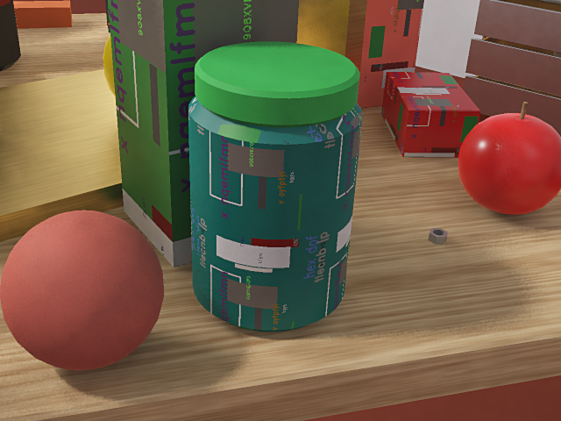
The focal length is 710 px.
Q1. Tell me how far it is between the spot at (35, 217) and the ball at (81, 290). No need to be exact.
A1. 15cm

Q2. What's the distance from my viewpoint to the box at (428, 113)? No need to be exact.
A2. 49cm

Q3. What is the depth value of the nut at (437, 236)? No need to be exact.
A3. 41cm

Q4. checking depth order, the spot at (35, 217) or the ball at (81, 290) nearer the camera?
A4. the ball at (81, 290)

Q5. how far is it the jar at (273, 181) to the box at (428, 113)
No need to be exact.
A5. 24cm

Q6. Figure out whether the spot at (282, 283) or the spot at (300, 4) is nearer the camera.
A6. the spot at (282, 283)

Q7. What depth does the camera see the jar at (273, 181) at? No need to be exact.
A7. 29cm

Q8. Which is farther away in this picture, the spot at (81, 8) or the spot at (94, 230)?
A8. the spot at (81, 8)

